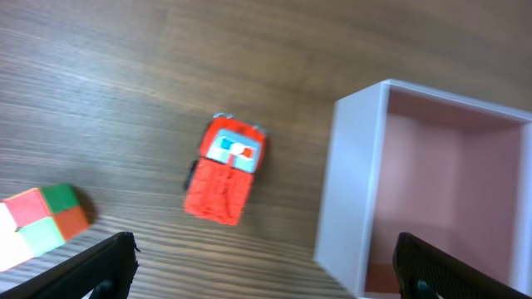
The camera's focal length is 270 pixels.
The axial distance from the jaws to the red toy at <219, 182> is 12 centimeters.
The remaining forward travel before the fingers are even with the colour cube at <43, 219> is 10 centimeters.
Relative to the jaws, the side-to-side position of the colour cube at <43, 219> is 18 centimeters to the left.
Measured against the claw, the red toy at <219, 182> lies left.
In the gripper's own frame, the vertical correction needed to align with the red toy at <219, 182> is 5 centimeters down.
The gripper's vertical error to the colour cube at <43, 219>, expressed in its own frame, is 7 centimeters down.
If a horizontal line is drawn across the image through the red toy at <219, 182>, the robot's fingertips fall below it.
